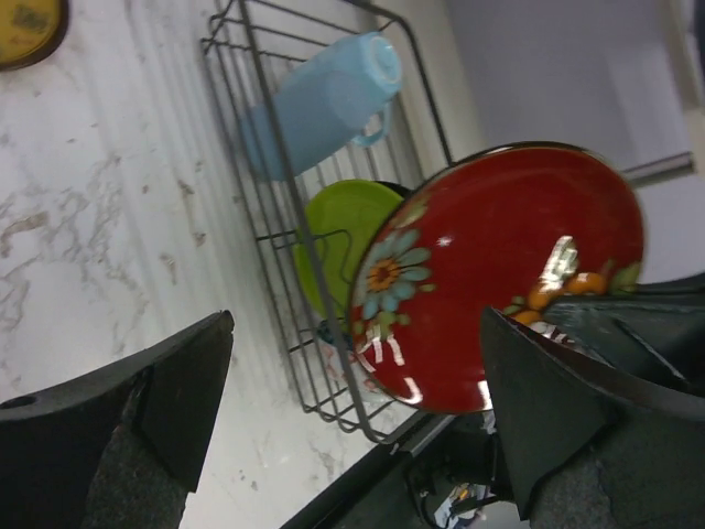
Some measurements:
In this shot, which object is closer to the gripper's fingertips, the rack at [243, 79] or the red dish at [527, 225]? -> the red dish
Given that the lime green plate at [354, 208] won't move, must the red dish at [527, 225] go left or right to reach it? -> left
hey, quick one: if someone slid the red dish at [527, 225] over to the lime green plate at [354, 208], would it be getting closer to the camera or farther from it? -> farther
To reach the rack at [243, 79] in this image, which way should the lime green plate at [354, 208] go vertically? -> up
